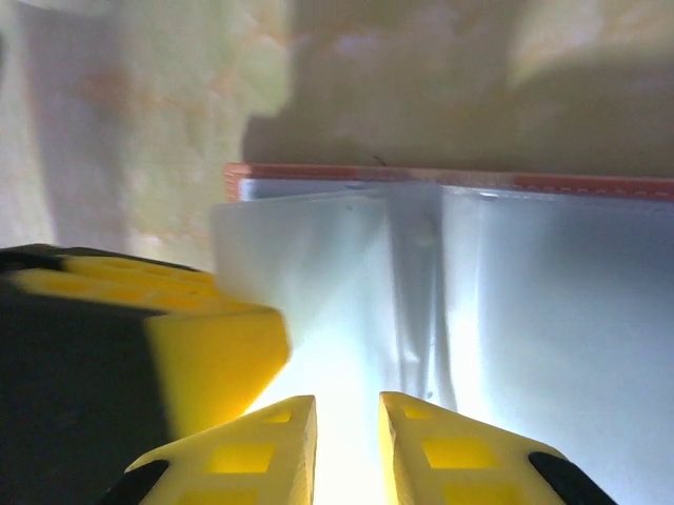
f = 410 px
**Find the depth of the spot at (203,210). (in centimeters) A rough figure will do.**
17 centimeters.

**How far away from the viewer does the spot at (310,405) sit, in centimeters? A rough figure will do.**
8 centimeters.

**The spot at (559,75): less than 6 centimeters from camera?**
No.

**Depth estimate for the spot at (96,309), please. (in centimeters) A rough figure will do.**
8 centimeters.

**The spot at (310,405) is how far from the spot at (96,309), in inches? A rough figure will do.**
2 inches.

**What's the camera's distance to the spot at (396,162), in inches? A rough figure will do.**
4 inches.

